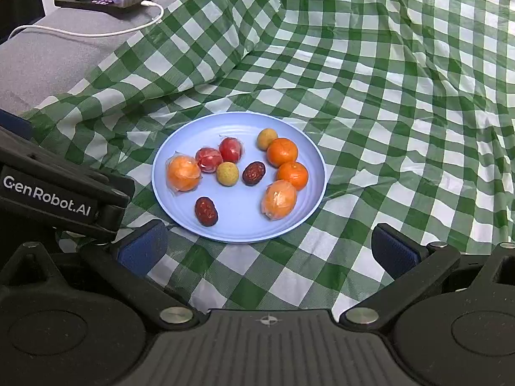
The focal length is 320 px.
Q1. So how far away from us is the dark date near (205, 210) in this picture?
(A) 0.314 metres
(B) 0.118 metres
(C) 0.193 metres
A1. (A) 0.314 metres

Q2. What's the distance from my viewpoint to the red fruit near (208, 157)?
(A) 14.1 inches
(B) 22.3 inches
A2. (A) 14.1 inches

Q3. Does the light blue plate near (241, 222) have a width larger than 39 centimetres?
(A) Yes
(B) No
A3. (B) No

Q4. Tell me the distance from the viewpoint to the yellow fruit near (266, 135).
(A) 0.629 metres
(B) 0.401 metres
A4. (B) 0.401 metres

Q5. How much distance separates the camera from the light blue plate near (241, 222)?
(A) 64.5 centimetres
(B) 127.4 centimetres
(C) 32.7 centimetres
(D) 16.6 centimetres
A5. (C) 32.7 centimetres

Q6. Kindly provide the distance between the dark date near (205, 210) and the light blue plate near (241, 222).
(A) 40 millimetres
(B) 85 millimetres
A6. (A) 40 millimetres

